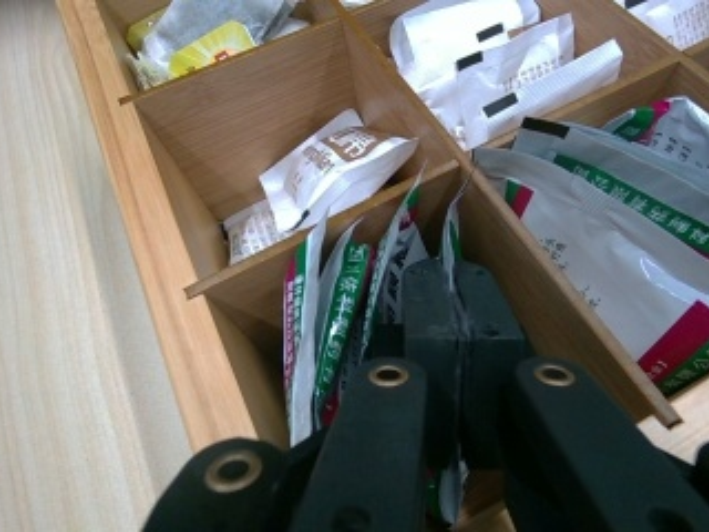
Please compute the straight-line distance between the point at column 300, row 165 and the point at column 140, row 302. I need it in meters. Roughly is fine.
approx. 0.09 meters
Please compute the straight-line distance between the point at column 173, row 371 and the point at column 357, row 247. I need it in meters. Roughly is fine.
approx. 0.05 meters
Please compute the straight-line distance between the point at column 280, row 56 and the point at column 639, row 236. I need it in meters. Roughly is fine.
approx. 0.12 meters
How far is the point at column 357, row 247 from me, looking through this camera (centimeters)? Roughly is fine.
approx. 11 centimeters
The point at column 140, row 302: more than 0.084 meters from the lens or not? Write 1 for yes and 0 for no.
1
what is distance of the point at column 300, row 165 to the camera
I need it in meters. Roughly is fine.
approx. 0.17 meters
